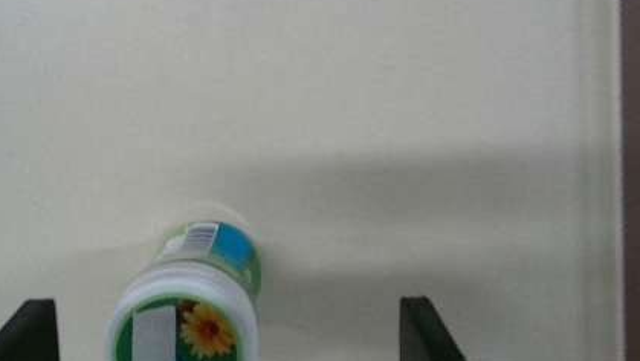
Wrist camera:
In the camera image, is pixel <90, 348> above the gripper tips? No.
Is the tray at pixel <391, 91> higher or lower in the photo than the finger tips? The tray at pixel <391, 91> is higher in the photo.
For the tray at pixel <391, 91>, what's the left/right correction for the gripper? My estimate is 7 cm to the right.
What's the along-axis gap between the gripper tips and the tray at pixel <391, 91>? It's 13 cm.
